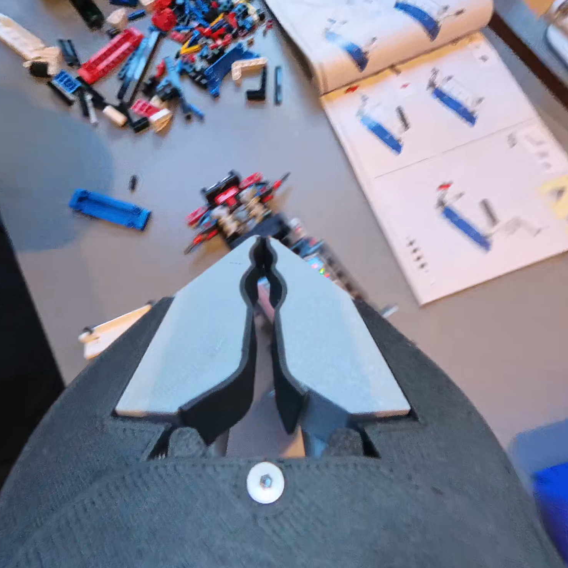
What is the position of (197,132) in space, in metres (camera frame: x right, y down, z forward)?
(-0.098, -0.171, 0.334)

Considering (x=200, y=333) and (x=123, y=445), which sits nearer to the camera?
(x=123, y=445)

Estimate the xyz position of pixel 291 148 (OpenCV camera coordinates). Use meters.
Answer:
(0.007, -0.148, 0.329)

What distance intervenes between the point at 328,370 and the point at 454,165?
1.067 ft

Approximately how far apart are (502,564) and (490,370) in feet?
0.956

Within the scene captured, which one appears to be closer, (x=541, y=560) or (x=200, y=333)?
(x=541, y=560)

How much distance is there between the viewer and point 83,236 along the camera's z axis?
31.6 cm

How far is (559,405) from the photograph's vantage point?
0.937ft

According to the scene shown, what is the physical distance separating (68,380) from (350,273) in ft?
0.966

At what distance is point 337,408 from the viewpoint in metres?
0.067

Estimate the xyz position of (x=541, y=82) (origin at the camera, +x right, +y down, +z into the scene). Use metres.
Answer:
(0.272, -0.215, 0.337)

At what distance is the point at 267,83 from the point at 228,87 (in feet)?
0.148

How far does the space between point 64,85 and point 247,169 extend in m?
0.247

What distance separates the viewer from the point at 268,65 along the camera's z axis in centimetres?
34.6

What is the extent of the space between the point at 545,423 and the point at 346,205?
0.255 metres

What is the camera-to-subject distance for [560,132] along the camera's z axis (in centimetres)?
32.7

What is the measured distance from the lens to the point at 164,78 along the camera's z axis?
340 mm

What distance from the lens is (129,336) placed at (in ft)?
0.263

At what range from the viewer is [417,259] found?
1.004 feet

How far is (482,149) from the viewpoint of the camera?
1.055 feet

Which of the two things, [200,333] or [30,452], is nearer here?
[30,452]
